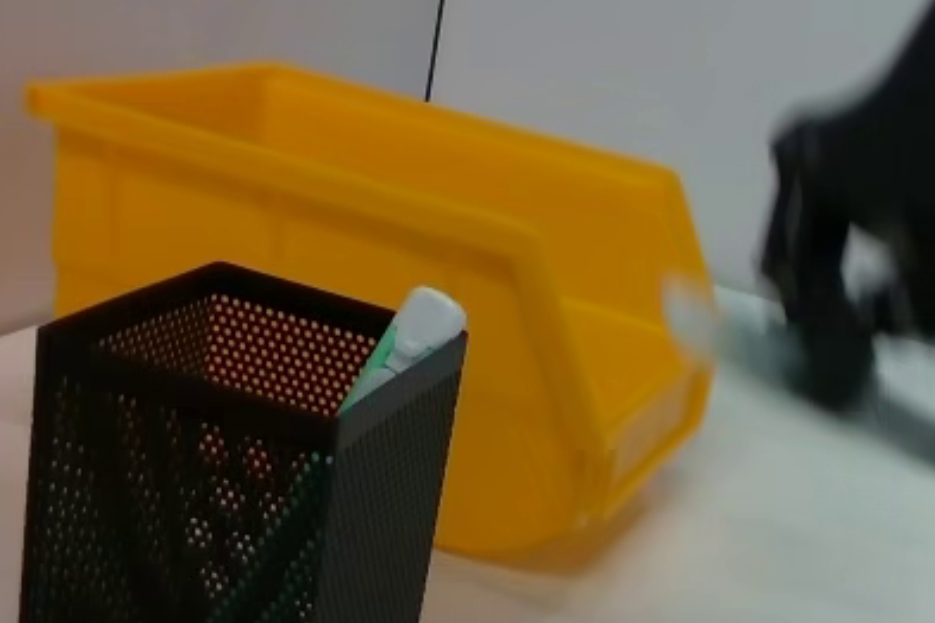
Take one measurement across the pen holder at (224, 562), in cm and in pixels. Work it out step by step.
True size: about 9.7 cm
Edges: (26, 518), (422, 588)
Size in the image = sqrt((422 - 26)^2 + (588 - 518)^2) = 402 px
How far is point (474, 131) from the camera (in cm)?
56.4
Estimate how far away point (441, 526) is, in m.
0.48
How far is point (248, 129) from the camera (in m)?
0.58
